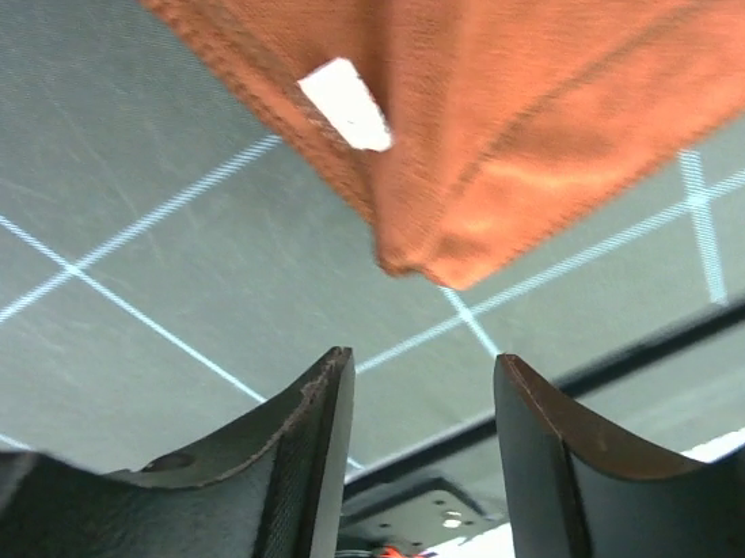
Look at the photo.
Determine the length of the white label. Use centimetres.

2.6

Report the depth value at the rust-brown towel. Use centimetres.

16.3

Depth to the white label, please. Use centimetres.

14.2

Find the distance between the white label at (335, 87) and the rust-brown towel at (535, 87). Use centimetres.

6.1

